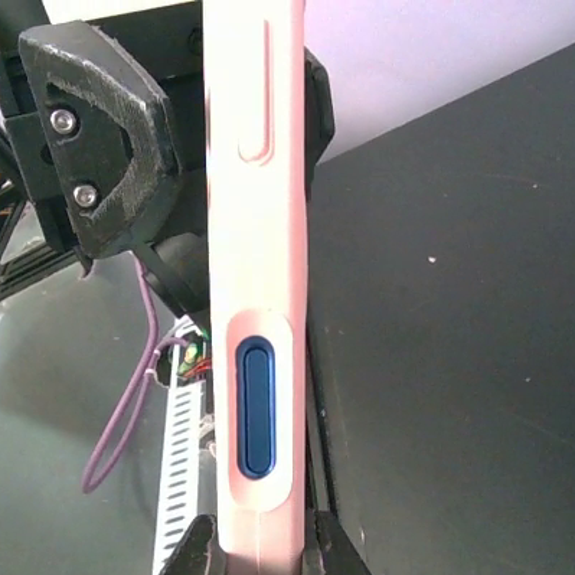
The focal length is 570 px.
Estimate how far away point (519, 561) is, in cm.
32.4
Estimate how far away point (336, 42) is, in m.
0.672
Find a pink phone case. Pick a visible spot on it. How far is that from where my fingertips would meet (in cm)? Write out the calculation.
Where the fingertips would meet: at (262, 544), depth ~ 9.6 cm
Pink phone case: at (254, 39), depth ~ 6.7 cm
Ahead = object depth - fingertip depth = 6.7 - 9.6 = -2.9 cm
Right of the fingertips ~ -0.2 cm
Down from the fingertips ~ -7.0 cm
Distance = sqrt(ahead**2 + right**2 + down**2) = sqrt((-2.9)**2 + (-0.2)**2 + (-7.0)**2) = 7.6 cm
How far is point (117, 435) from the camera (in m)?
0.564
